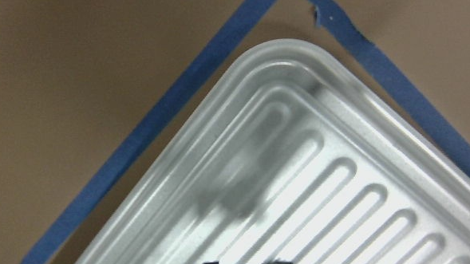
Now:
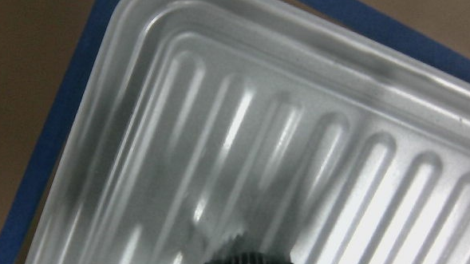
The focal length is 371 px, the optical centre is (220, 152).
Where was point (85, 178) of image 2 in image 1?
[161, 178]
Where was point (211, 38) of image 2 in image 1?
[302, 97]
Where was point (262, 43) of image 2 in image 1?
[341, 113]
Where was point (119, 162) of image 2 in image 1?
[193, 173]
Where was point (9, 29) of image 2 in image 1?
[132, 36]
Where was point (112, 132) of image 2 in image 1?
[195, 148]
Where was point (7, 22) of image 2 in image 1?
[132, 30]
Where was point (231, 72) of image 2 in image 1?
[308, 128]
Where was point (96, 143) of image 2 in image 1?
[178, 153]
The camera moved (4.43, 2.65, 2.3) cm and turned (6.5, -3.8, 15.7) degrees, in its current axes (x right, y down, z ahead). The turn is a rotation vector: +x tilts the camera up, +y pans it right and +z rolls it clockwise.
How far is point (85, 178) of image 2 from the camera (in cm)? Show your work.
In image 1: (161, 178)
Lens distortion: small
With the camera's turn undone = (161, 178) rotated by (-6.5, 3.8, -15.7) degrees = (200, 232)
Parallax in x = 200 - 85 = 115 px
Pixels from centre = 200 - 220 = -20 px
Depth = (focal length * move right - pixels from centre * move ahead) / parallax = (371 * 4.43 - (-20) * 2.3) / 115 = (1643.53 - (-46)) / 115 = 1689.53 / 115 = 14.7 cm
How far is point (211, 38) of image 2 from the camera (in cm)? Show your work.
In image 1: (302, 97)
Lens distortion: small
With the camera's turn undone = (302, 97) rotated by (-6.5, 3.8, -15.7) degrees = (314, 115)
Parallax in x = 314 - 211 = 103 px
Pixels from centre = 314 - 220 = 94 px
Depth = (focal length * move right - pixels from centre * move ahead) / parallax = (371 * 4.43 - 94 * 2.3) / 103 = (1643.53 - 216.2) / 103 = 1427.33 / 103 = 13.9 cm
